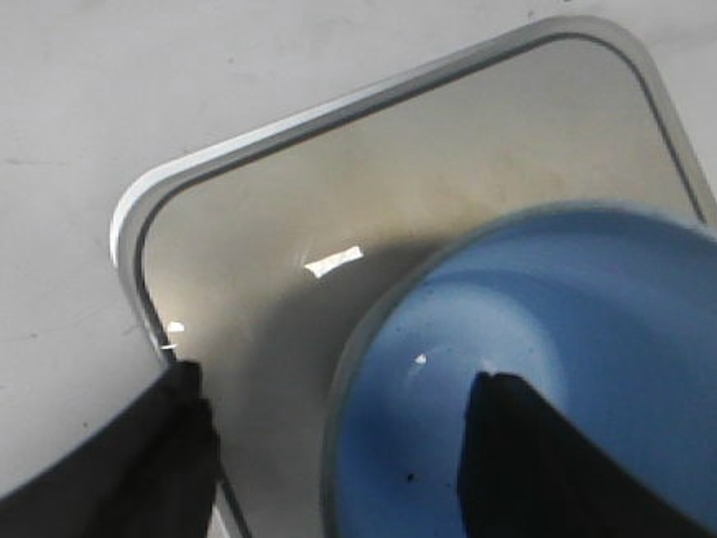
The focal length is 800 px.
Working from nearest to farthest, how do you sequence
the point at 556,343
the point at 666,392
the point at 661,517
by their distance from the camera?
1. the point at 661,517
2. the point at 666,392
3. the point at 556,343

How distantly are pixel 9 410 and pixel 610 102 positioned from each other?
0.17m

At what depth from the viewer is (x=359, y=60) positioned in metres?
0.23

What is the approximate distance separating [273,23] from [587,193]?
3.89 inches

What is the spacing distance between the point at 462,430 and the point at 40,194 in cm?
12.6

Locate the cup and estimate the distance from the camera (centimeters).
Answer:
(652,377), 15.1 centimeters

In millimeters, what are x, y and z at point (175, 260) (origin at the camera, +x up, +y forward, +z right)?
(2, 184, -42)

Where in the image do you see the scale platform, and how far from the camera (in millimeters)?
[324, 211], 188 millimeters

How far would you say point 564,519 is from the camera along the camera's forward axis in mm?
89

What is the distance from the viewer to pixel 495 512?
11.3cm

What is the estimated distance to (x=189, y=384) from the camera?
0.11m

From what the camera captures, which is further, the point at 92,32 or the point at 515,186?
the point at 92,32

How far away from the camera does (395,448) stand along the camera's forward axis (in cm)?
18.9

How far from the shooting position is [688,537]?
79 mm

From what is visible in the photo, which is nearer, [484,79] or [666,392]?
[666,392]

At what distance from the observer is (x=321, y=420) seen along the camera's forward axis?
188 mm

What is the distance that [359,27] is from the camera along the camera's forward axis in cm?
22.9

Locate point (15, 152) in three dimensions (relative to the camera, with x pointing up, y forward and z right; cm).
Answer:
(3.1, 21.5, -9.2)

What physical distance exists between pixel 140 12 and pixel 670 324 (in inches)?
6.37
